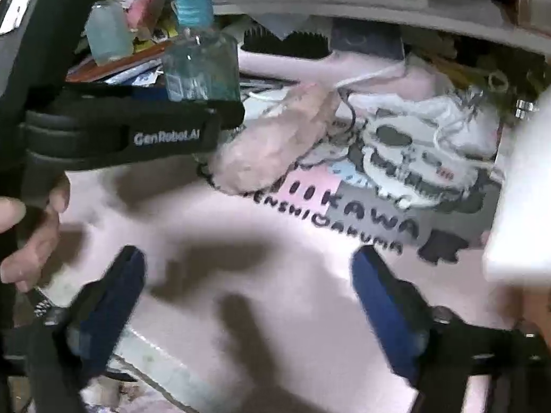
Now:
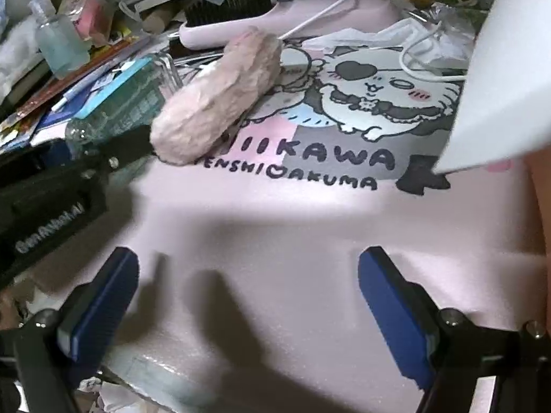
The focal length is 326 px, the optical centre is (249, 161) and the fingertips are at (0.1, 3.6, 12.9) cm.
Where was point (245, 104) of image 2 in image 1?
[300, 152]
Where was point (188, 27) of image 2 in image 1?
[243, 50]
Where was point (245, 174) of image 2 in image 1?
[292, 217]
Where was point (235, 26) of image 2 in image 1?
[292, 63]
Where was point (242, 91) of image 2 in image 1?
[301, 140]
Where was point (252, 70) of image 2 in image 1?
[313, 121]
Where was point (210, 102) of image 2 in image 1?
[279, 148]
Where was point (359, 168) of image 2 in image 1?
[390, 232]
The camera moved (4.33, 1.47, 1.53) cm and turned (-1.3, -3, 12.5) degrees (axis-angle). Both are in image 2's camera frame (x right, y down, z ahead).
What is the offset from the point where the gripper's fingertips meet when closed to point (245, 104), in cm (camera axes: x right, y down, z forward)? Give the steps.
Match in image 1: (300, 152)
Lens distortion: small
Corrected for the turn = (300, 152) rotated by (1.3, 3, -12.5) degrees = (314, 132)
Shift in x = 314 - 245 = 69 px
Pixels from centre = 314 - 249 = 65 px
Depth = (focal length * move right - pixels from centre * move ahead) / shift = (326 * 4.33 - 65 * 1.53) / 69 = (1411.58 - 99.45) / 69 = 1312.13 / 69 = 19.0 cm
Right of the camera = (x - centre x) * depth / focal length = (245 - 249) * 19.0 / 326 = -0.2 cm
Down from the camera = (y - centre y) * depth / focal length = (104 - 161) * 19.0 / 326 = -3.3 cm
Offset = (right, down, depth) - fingertips = (-0.2, -3.3, 19.0) - (0.1, 3.6, 12.9) = (-0.3, -6.9, 6.1) cm
Would the fingertips close on that exact spot? no
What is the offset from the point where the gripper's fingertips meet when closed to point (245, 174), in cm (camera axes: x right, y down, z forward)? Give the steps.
Match in image 1: (292, 217)
Lens distortion: small
Corrected for the turn = (292, 217) rotated by (1.3, 3, -12.5) degrees = (320, 197)
Shift in x = 320 - 245 = 75 px
Pixels from centre = 320 - 249 = 71 px
Depth = (focal length * move right - pixels from centre * move ahead) / shift = (326 * 4.33 - 71 * 1.53) / 75 = (1411.58 - 108.63) / 75 = 1302.95 / 75 = 17.4 cm
Right of the camera = (x - centre x) * depth / focal length = (245 - 249) * 17.4 / 326 = -0.2 cm
Down from the camera = (y - centre y) * depth / focal length = (174 - 161) * 17.4 / 326 = 0.7 cm
Offset = (right, down, depth) - fingertips = (-0.2, 0.7, 17.4) - (0.1, 3.6, 12.9) = (-0.3, -2.9, 4.5) cm
Would the fingertips close on that exact spot? no
